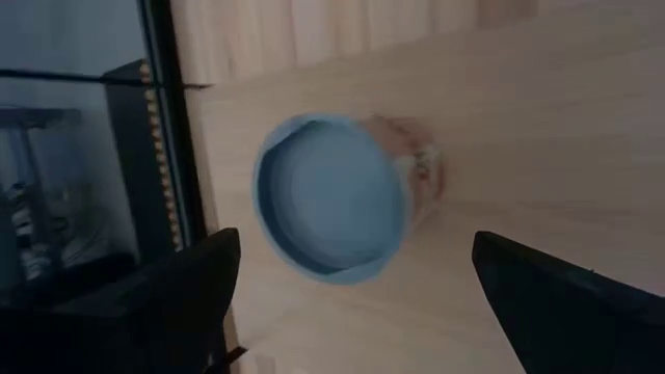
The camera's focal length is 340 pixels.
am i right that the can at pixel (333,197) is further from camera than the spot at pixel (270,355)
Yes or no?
no
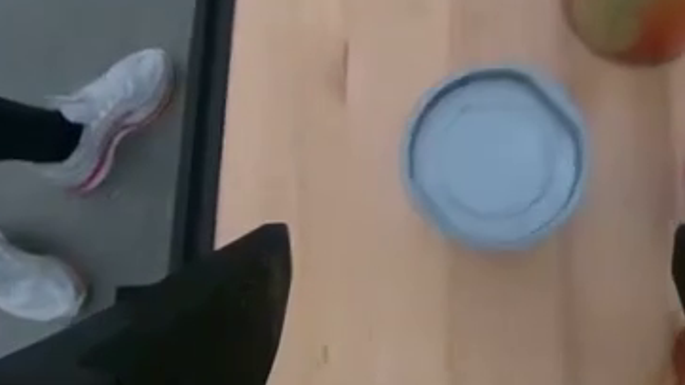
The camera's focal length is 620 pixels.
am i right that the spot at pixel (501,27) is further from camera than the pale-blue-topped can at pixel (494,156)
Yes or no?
yes
